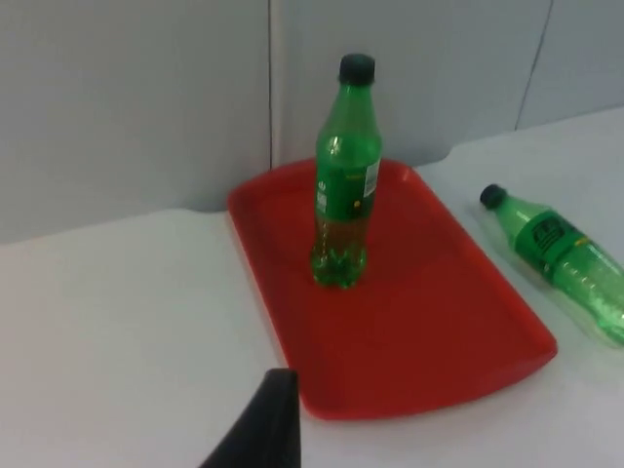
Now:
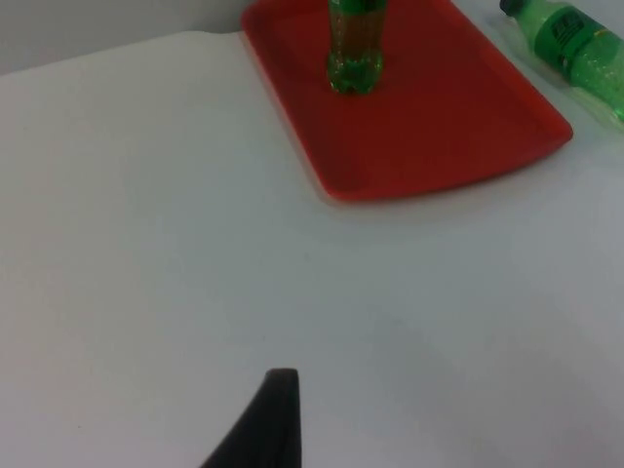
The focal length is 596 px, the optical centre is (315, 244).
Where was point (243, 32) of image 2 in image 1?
[228, 212]
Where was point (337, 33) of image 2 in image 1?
[322, 234]
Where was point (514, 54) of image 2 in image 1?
[495, 249]
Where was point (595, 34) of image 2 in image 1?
[575, 243]
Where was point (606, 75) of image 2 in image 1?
[589, 287]
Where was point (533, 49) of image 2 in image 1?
[514, 248]
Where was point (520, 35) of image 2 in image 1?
[499, 230]
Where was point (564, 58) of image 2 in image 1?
[545, 263]
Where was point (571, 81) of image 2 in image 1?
[553, 285]
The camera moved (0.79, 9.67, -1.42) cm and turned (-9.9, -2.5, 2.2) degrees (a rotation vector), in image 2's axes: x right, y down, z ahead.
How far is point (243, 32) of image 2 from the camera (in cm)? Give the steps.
In image 1: (228, 212)
Lens distortion: small
Corrected for the turn = (228, 212) rotated by (9.9, 2.5, -2.2) degrees = (250, 110)
Parallax in y = 110 − 32 = 78 px
Pixels from centre = 110 − 244 = -134 px
Depth = (focal length × move down − pixels from centre × move ahead) ÷ parallax = (596 × 9.67 − (-134) × (-1.42)) ÷ 78 = (5763.32 − 190.28) ÷ 78 = 5573.04 ÷ 78 = 71.4 cm
